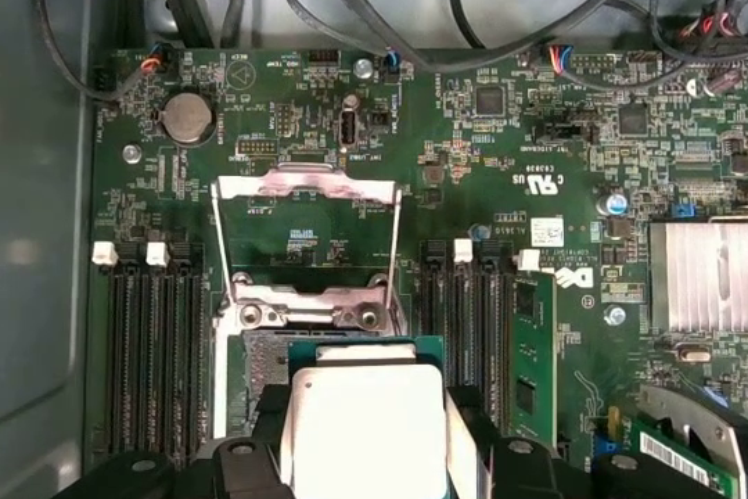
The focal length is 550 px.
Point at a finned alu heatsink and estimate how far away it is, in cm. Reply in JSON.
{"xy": [715, 270], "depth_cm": 20.6}
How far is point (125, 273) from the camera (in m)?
0.213
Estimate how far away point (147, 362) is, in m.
0.216
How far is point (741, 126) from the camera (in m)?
0.221
